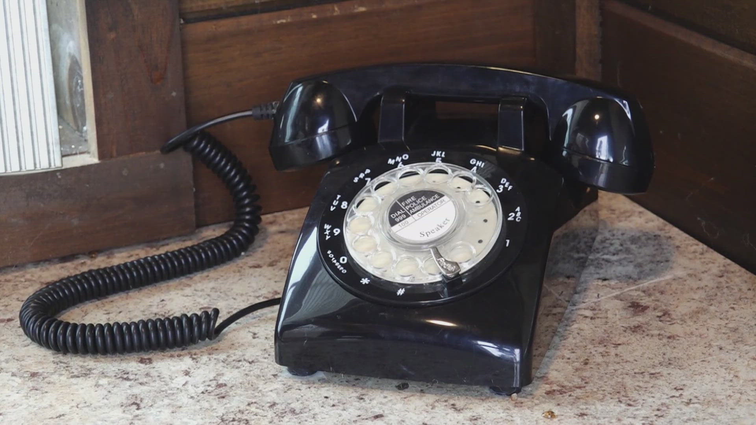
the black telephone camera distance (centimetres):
78
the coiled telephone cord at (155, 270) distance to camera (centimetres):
88
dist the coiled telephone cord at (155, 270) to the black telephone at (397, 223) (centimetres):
18
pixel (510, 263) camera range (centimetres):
76
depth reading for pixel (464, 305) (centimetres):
74
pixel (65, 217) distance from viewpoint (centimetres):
90
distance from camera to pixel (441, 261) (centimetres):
76
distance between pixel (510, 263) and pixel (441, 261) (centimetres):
4
